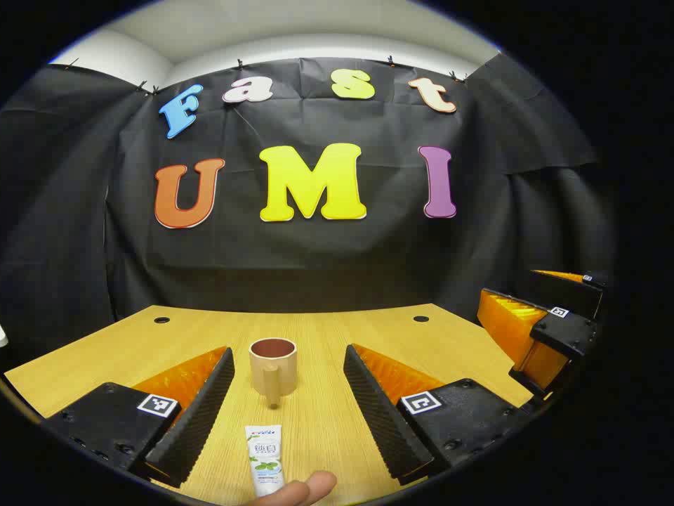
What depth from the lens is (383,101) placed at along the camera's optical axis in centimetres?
74.2

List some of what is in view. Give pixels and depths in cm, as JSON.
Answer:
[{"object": "tan cup", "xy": [272, 367], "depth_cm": 24.9}, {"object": "wooden desk", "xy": [448, 344], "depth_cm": 46.0}, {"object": "black cloth wall", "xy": [293, 260], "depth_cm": 66.9}]

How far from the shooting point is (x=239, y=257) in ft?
2.112

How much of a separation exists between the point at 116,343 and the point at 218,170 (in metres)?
0.683

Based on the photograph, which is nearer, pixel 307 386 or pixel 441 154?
pixel 307 386

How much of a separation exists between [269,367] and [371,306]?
512 millimetres

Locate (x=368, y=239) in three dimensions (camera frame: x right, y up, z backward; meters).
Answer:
(0.100, 0.046, -0.706)

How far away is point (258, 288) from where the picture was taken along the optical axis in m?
0.653

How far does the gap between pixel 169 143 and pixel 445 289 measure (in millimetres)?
1243

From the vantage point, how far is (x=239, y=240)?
645mm

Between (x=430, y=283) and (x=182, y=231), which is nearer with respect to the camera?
(x=182, y=231)

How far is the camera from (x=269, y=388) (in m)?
0.240

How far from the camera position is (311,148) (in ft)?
2.245

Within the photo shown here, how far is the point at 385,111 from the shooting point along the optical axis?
0.734 m

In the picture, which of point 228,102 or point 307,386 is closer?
point 307,386

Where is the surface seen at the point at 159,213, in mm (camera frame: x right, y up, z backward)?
(-612, 169, -596)

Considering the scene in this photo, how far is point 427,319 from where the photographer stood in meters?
0.630

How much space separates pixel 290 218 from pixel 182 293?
46.3 centimetres
